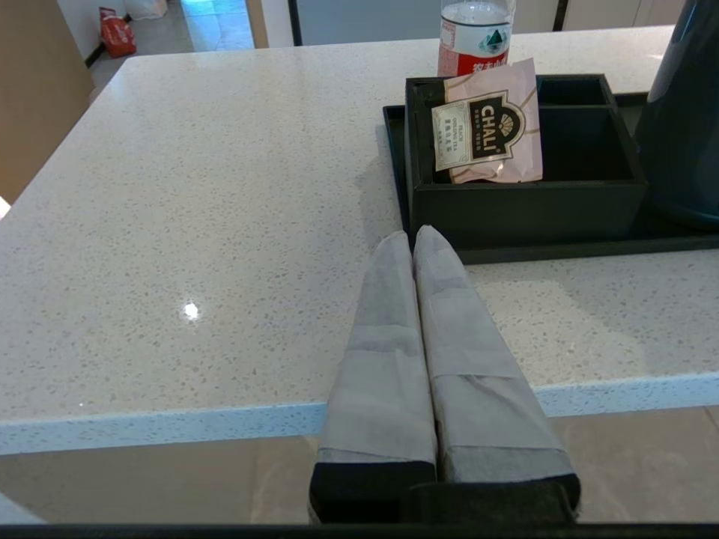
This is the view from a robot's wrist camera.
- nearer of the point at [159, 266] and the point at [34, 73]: the point at [159, 266]
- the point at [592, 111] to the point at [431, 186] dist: 15.2 centimeters
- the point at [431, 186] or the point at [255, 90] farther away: the point at [255, 90]
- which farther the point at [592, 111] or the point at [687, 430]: the point at [687, 430]
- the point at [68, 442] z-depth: 31.5 centimeters
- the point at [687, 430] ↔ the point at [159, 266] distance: 135.3 centimeters
